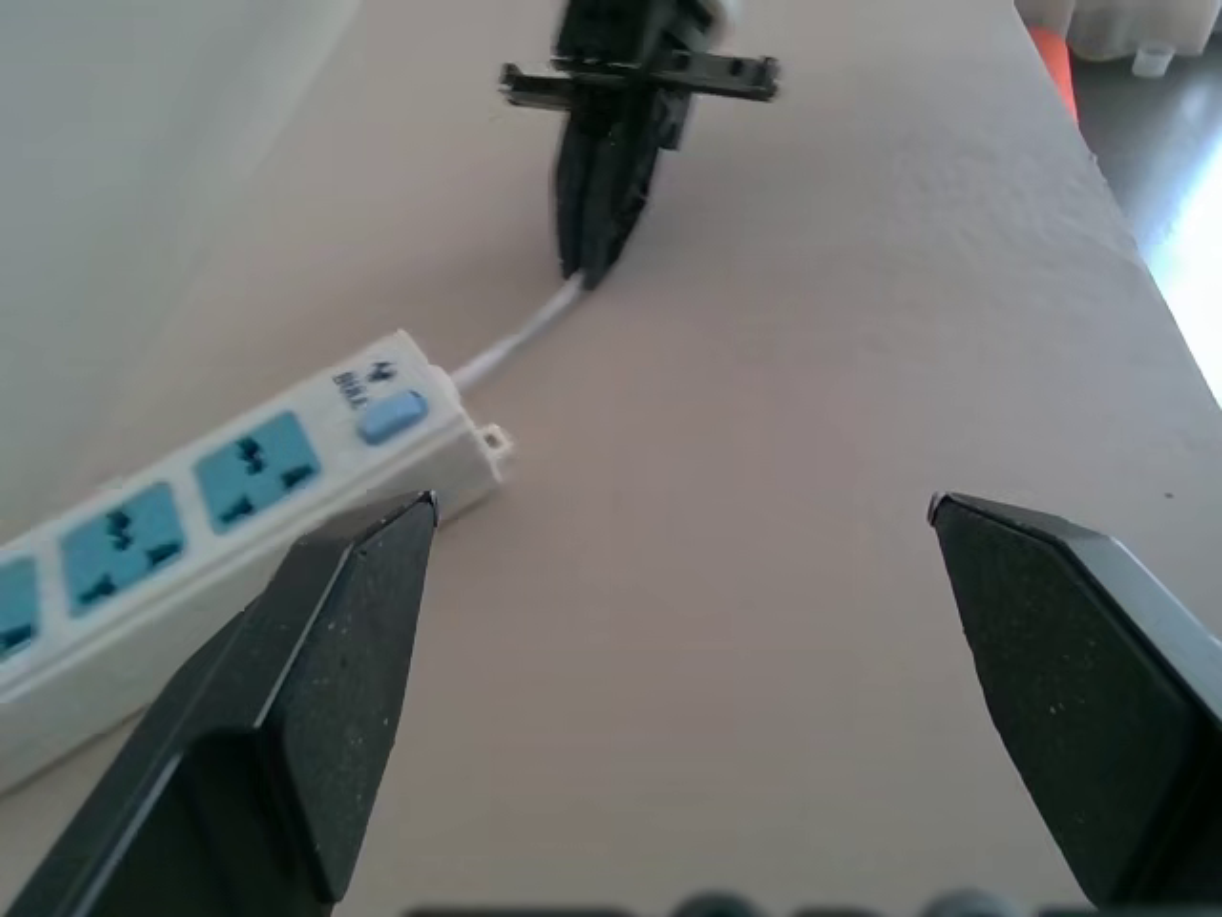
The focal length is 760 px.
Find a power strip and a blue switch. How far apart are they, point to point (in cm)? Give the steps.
Power strip: pixel (121, 583), depth ~ 22.3 cm
Blue switch: pixel (392, 415), depth ~ 23.5 cm
Gap in the image plane ~ 9.3 cm
Depth gap = 23.5 - 22.3 = 1.2 cm
Distance = sqrt(gap in the image plane**2 + depth gap**2) = sqrt(9.3**2 + 1.2**2) = 9.4 cm
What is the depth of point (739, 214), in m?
0.323
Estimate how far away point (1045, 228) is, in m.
0.286
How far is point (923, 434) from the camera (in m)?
0.240
